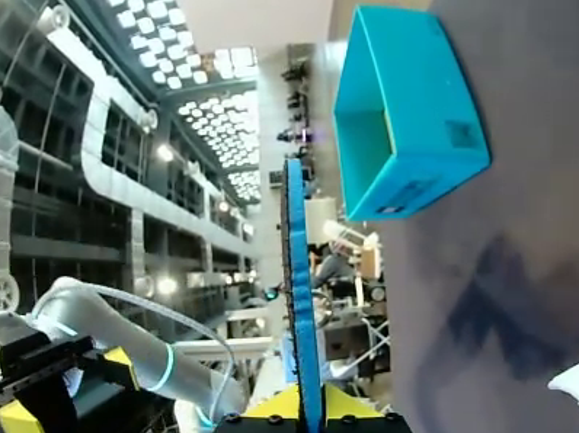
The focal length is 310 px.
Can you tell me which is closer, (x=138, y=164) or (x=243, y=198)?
(x=138, y=164)

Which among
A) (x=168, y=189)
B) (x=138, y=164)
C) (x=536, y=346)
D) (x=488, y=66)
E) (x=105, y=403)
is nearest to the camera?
(x=536, y=346)

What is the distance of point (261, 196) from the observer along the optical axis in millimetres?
8231

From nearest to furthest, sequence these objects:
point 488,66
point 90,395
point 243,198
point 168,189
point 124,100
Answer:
point 488,66, point 90,395, point 124,100, point 168,189, point 243,198

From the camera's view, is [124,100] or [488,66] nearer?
[488,66]

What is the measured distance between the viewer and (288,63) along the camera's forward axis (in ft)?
23.06

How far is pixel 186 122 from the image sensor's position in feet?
26.44

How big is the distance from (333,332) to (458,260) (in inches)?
91.00

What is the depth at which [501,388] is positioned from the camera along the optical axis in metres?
0.29

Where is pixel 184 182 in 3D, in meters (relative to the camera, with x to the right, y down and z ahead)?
(-2.941, -1.031, 8.224)

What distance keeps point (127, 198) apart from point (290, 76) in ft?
16.12

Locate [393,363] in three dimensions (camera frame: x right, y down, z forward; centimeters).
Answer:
(31.3, 43.8, 80.5)

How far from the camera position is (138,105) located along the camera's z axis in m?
6.57

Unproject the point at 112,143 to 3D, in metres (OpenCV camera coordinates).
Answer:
(-3.862, -1.769, 5.825)

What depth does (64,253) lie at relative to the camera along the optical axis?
4.36 meters

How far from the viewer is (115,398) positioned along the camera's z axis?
15.503 ft

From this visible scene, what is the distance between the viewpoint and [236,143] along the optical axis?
8.29 m

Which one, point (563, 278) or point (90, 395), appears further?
point (90, 395)

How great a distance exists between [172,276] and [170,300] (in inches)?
23.50

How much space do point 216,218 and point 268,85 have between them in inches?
153.79

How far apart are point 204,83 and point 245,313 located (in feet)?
20.38

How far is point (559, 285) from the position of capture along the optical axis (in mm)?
218

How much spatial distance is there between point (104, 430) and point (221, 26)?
7987 mm
